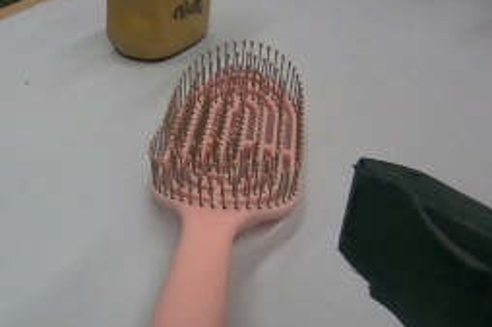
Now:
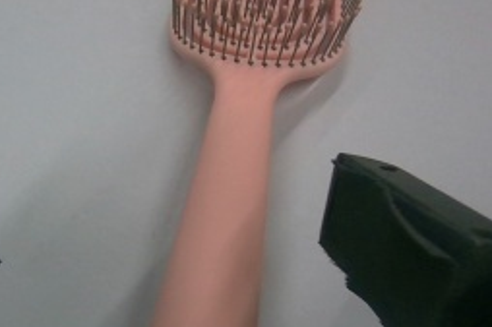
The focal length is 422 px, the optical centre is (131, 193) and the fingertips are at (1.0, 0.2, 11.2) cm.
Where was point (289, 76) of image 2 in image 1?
[248, 217]
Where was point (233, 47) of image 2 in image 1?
[198, 194]
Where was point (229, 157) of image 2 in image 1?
[191, 284]
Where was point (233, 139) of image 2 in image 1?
[196, 268]
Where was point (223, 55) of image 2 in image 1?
[190, 200]
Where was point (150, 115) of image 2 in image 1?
[129, 253]
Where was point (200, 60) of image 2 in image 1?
[173, 205]
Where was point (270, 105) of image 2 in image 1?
[230, 239]
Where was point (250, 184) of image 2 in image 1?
[210, 307]
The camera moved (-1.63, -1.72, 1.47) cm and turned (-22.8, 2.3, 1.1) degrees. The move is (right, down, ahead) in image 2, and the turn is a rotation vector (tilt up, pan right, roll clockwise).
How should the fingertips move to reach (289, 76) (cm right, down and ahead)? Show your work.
In image 1: (248, 217)
Lens distortion: small
With the camera's turn undone = (248, 217) rotated by (22.8, -2.3, -1.1) degrees = (235, 42)
Shift in x = 235 - 289 = -54 px
Pixels from centre = 235 - 131 = 104 px
Depth = (focal length · move right - pixels from centre · move ahead) / shift = (422 · (-1.63) - 104 · 1.47) / (-54) = (-687.86 - 152.88) / (-54) = -840.74 / (-54) = 15.6 cm
Right of the camera = (x - centre x) · depth / focal length = (289 - 131) · 15.6 / 422 = 5.8 cm
Down from the camera = (y - centre y) · depth / focal length = (76 - 193) · 15.6 / 422 = -4.3 cm
Offset = (right, down, depth) - fingertips = (5.8, -4.3, 15.6) - (1.0, 0.2, 11.2) = (4.8, -4.5, 4.4) cm
Is that point where the fingertips would close? no
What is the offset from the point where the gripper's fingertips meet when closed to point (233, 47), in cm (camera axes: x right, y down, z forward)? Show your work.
In image 1: (198, 194)
Lens distortion: small
With the camera's turn undone = (198, 194) rotated by (22.8, -2.3, -1.1) degrees = (184, 16)
Shift in x = 184 - 233 = -49 px
Pixels from centre = 184 - 131 = 53 px
Depth = (focal length · move right - pixels from centre · move ahead) / shift = (422 · (-1.63) - 53 · 1.47) / (-49) = (-687.86 - 77.91) / (-49) = -765.77 / (-49) = 15.6 cm
Right of the camera = (x - centre x) · depth / focal length = (233 - 131) · 15.6 / 422 = 3.8 cm
Down from the camera = (y - centre y) · depth / focal length = (47 - 193) · 15.6 / 422 = -5.4 cm
Offset = (right, down, depth) - fingertips = (3.8, -5.4, 15.6) - (1.0, 0.2, 11.2) = (2.8, -5.6, 4.4) cm
Is that point where the fingertips would close? no
